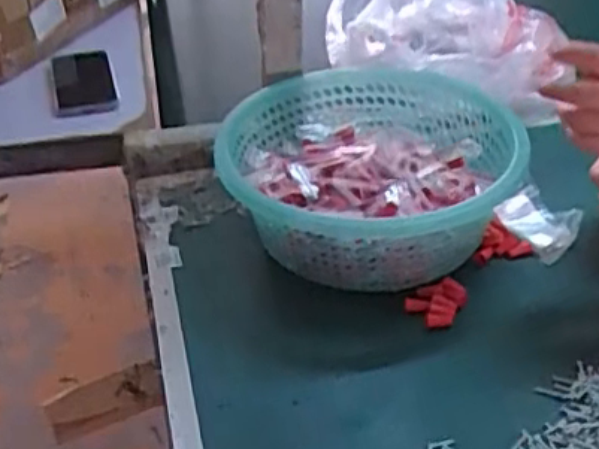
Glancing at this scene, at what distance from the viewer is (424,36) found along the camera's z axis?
3.462ft

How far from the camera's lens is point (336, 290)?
2.440ft

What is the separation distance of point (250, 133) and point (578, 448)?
0.451m

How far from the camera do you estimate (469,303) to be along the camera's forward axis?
72.3 cm

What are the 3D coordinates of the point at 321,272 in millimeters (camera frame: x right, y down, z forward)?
(20, 41, 739)

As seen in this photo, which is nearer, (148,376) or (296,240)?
(296,240)

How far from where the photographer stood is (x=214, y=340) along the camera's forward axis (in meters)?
0.710

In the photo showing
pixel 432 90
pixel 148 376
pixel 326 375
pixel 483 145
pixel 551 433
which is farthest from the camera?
pixel 148 376

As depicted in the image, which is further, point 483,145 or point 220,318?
point 483,145

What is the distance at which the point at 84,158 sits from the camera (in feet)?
3.040

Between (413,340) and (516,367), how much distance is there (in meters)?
0.088

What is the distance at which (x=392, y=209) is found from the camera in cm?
68.6

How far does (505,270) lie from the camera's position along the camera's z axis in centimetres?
76.6

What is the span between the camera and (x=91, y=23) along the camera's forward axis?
1.193 meters

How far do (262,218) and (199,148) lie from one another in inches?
9.54

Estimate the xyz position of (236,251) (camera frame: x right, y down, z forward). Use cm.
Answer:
(-5.7, 2.5, 78.4)

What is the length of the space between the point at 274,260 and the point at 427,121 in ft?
0.760

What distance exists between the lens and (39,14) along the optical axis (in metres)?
1.120

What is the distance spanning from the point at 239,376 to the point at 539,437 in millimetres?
232

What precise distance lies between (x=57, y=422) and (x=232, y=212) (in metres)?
0.717

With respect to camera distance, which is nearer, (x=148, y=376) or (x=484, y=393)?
(x=484, y=393)

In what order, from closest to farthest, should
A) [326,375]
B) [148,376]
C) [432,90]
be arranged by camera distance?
[326,375]
[432,90]
[148,376]

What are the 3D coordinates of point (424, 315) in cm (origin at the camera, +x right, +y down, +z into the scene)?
(10.6, 7.7, 71.2)
